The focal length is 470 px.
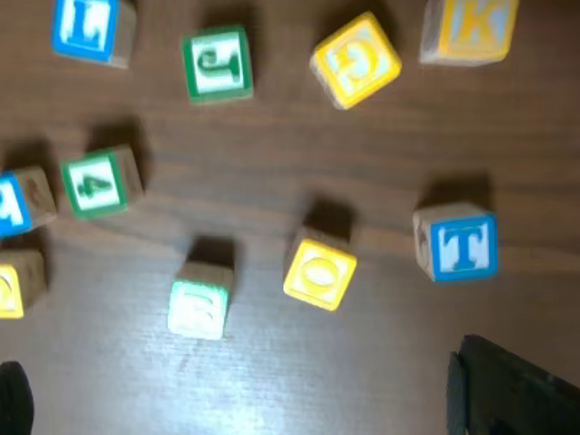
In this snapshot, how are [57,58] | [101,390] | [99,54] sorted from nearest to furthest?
1. [99,54]
2. [57,58]
3. [101,390]

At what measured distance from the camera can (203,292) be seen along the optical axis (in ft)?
0.79

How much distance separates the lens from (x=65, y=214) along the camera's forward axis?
26.0 centimetres

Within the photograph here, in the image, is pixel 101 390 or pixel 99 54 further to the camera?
pixel 101 390

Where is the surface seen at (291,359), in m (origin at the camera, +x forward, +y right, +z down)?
(0.284, 0.000, 0.085)

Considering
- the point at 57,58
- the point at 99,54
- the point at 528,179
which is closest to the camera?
the point at 99,54

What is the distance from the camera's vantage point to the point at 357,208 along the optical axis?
0.866 ft

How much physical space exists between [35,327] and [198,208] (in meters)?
0.13

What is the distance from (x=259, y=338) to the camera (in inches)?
11.05

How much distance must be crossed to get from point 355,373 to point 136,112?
0.20 meters

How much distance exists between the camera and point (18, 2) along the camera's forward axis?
0.23 metres

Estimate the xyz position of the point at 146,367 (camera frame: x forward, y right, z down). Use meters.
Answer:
(0.284, -0.090, 0.094)

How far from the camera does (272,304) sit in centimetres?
27.6

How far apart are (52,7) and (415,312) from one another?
0.26 m

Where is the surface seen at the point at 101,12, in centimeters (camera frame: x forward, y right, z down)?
(20.8, -8.7, -9.6)

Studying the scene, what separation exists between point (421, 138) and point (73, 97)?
0.19m

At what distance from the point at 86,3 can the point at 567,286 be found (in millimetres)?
289

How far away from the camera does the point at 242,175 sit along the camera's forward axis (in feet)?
0.85

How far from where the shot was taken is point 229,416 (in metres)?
0.29

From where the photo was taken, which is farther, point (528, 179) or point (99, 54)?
point (528, 179)

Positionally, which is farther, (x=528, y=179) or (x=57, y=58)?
(x=528, y=179)

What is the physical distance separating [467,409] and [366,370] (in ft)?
0.65

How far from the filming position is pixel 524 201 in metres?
0.27
